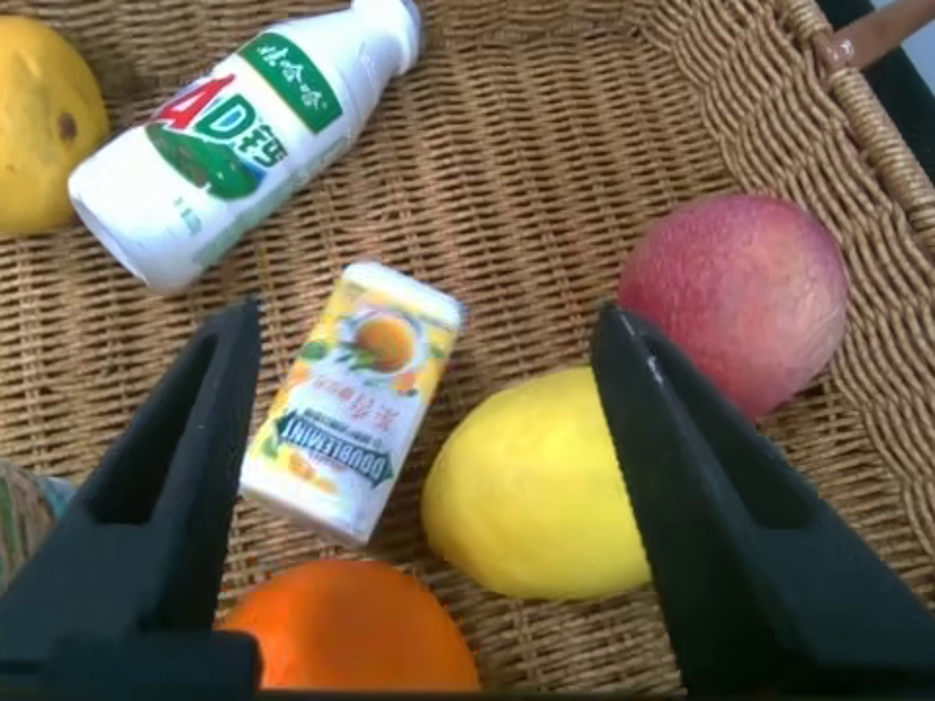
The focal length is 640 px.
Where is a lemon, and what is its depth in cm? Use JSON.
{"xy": [540, 485], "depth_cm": 16.4}
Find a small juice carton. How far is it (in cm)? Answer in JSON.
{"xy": [351, 398], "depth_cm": 18.4}
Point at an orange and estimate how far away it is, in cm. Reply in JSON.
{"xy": [334, 653], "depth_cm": 13.6}
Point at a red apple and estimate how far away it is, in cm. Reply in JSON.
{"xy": [733, 293], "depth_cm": 18.3}
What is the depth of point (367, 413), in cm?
18.2
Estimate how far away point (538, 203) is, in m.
0.264
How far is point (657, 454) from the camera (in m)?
0.100
